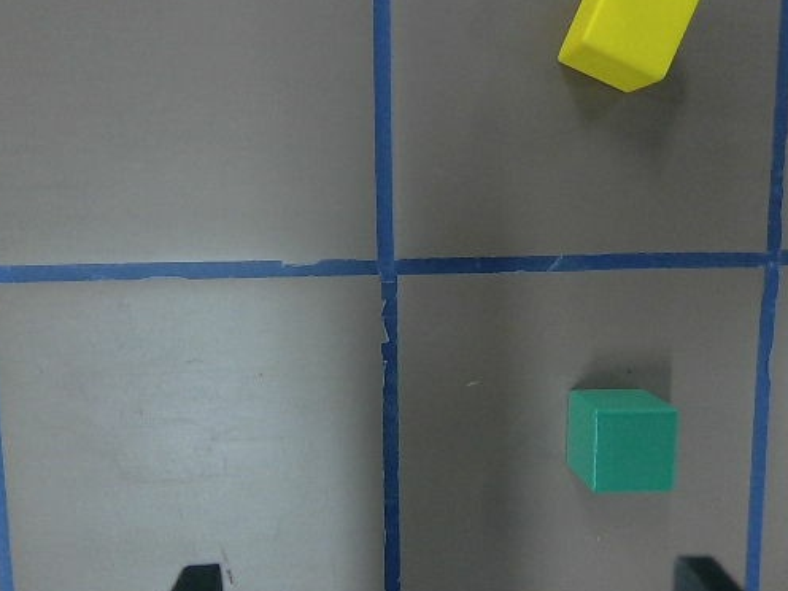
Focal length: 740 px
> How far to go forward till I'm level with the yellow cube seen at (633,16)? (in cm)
25.0 centimetres
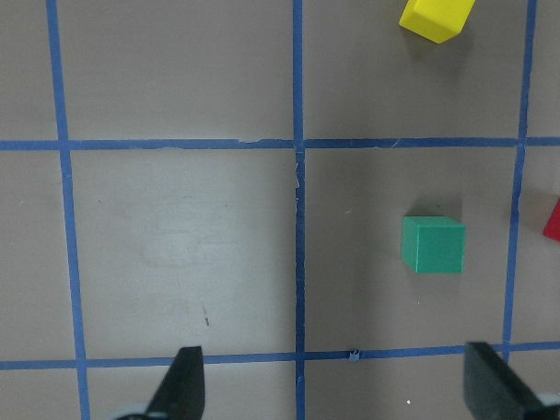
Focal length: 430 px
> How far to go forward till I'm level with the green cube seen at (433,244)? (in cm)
26.3 centimetres
